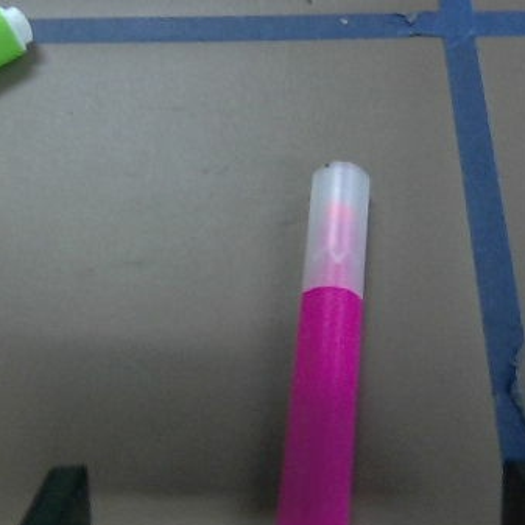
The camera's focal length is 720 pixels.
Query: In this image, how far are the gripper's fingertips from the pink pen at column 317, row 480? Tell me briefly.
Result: Around 0.6 cm, I'd say.
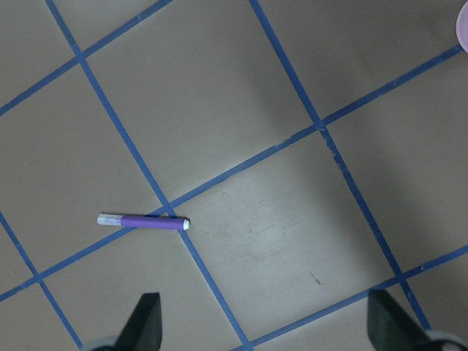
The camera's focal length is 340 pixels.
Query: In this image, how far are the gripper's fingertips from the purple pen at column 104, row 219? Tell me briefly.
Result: Around 35.1 cm, I'd say.
